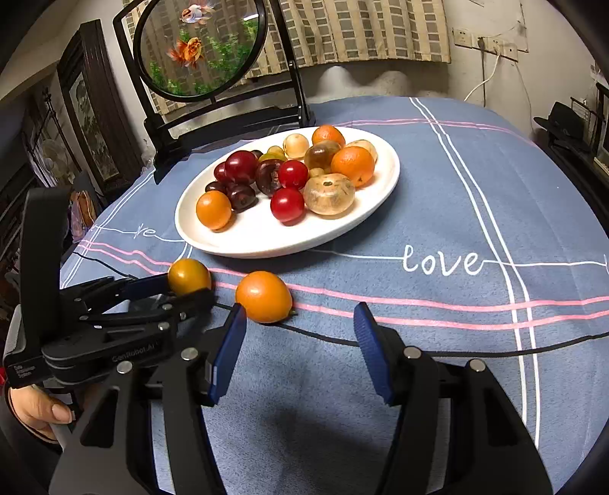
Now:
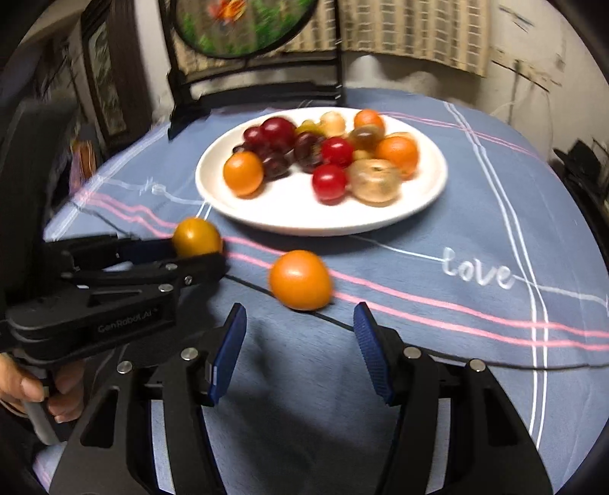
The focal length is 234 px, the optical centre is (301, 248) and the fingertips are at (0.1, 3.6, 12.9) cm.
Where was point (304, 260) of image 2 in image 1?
[261, 279]
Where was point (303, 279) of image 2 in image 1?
[262, 296]
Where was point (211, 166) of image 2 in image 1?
[189, 206]
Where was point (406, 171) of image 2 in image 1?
[361, 179]
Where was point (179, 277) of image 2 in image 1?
[175, 314]
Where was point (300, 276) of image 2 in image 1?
[259, 293]
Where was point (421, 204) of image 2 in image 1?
[371, 208]
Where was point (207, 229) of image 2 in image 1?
[194, 267]
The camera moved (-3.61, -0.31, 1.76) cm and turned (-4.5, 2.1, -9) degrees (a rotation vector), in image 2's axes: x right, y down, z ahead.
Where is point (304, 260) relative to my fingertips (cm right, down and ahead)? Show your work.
Same point in image 1: (261, 279)
Lens distortion: small
Without the rotation = (261, 279) rotated by (4.5, -2.1, 9) degrees = (249, 253)
Disparity in x = 249 - 304 = -55 px
Pixels from centre = 249 - 301 = -52 px
Depth = (focal length * move right - pixels from centre * move ahead) / disparity = (234 * (-3.61) - (-52) * 1.76) / (-55) = (-844.74 - (-91.52)) / (-55) = -753.22 / (-55) = 13.7 cm
Right of the camera = (x - centre x) * depth / focal length = (304 - 301) * 13.7 / 234 = 0.2 cm
Down from the camera = (y - centre y) * depth / focal length = (260 - 248) * 13.7 / 234 = 0.7 cm
Offset = (right, down, depth) - fingertips = (0.2, 0.7, 13.7) - (0.1, 3.6, 12.9) = (0.1, -2.9, 0.8) cm
Would closing now pinch that exact spot? no
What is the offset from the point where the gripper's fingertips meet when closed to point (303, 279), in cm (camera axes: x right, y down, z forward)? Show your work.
Same point in image 1: (262, 296)
Lens distortion: small
Without the rotation = (262, 296) rotated by (4.5, -2.1, 9) degrees = (248, 270)
Disparity in x = 248 - 303 = -55 px
Pixels from centre = 248 - 301 = -53 px
Depth = (focal length * move right - pixels from centre * move ahead) / disparity = (234 * (-3.61) - (-53) * 1.76) / (-55) = (-844.74 - (-93.28)) / (-55) = -751.46 / (-55) = 13.7 cm
Right of the camera = (x - centre x) * depth / focal length = (303 - 301) * 13.7 / 234 = 0.1 cm
Down from the camera = (y - centre y) * depth / focal length = (279 - 248) * 13.7 / 234 = 1.8 cm
Offset = (right, down, depth) - fingertips = (0.1, 1.8, 13.7) - (0.1, 3.6, 12.9) = (0.0, -1.8, 0.8) cm
Would closing now pinch that exact spot? maybe
